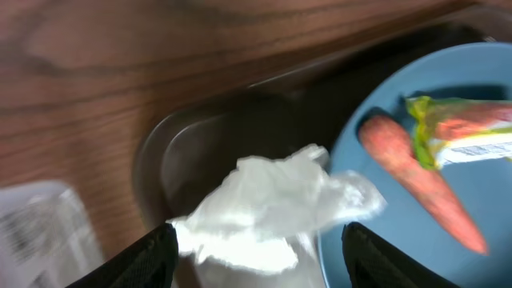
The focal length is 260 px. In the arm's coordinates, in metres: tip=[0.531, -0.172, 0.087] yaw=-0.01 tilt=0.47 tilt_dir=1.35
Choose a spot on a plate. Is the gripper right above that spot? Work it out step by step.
Plate: at (465, 71)
Going straight down, the gripper lands at: (248, 210)
Offset right in the image: about 0.143 m
Offset up in the image: about 0.082 m
Image right, in the arm's axes = (cos(yaw), sin(yaw)) = (cos(-0.01), sin(-0.01)) = (1.000, -0.010)
Image up, in the arm's axes = (-sin(yaw), cos(yaw)) = (0.010, 1.000)
Move = offset right * image right + offset up * image up = 0.143 * (1.000, -0.010) + 0.082 * (0.010, 1.000) = (0.144, 0.081) m
New position = tip + move = (0.531, -0.172) + (0.144, 0.081) = (0.675, -0.091) m
Distance to move = sqrt(0.144^2 + 0.081^2) = 0.165 m
Lined up (within 0.02 m)? 0.165 >= 0.02, so no
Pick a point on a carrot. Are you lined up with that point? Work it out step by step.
Carrot: at (385, 139)
Going straight down, the gripper lands at: (248, 210)
Offset right in the image: about 0.088 m
Offset up in the image: about 0.038 m
Image right, in the arm's axes = (cos(yaw), sin(yaw)) = (cos(-0.01), sin(-0.01)) = (1.000, -0.010)
Image up, in the arm's axes = (-sin(yaw), cos(yaw)) = (0.010, 1.000)
Move = offset right * image right + offset up * image up = 0.088 * (1.000, -0.010) + 0.038 * (0.010, 1.000) = (0.088, 0.037) m
New position = tip + move = (0.531, -0.172) + (0.088, 0.037) = (0.619, -0.135) m
Distance to move = sqrt(0.088^2 + 0.037^2) = 0.095 m
Lined up (within 0.02 m)? 0.095 >= 0.02, so no
